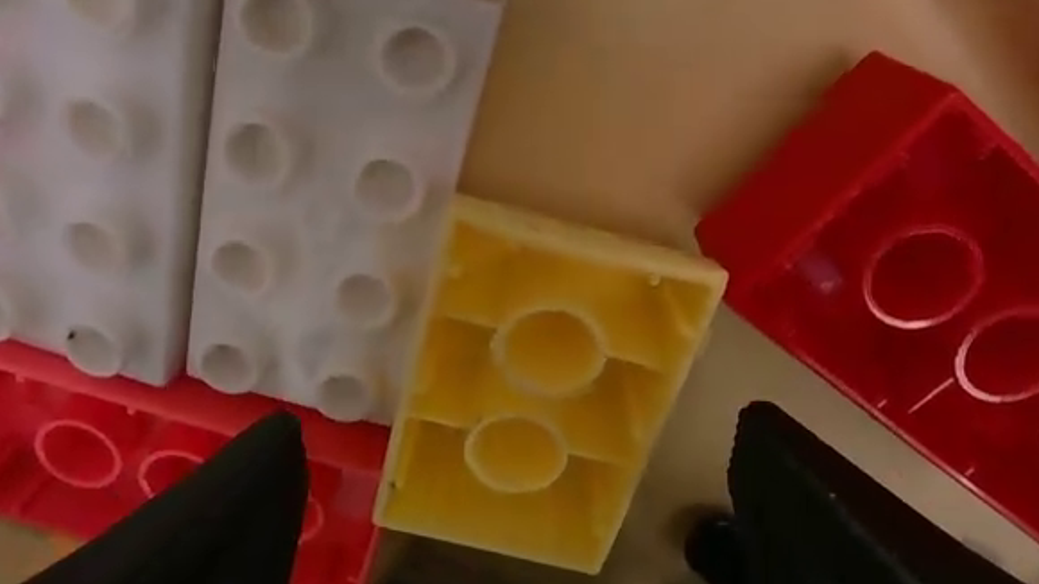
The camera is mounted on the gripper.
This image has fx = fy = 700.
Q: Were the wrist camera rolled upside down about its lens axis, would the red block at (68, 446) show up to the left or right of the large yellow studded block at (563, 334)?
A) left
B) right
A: B)
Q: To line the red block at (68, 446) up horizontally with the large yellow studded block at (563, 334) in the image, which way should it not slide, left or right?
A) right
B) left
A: B)
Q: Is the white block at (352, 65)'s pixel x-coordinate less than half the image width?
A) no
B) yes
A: B)
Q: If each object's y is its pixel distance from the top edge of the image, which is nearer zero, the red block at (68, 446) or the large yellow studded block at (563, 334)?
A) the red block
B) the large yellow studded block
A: B)
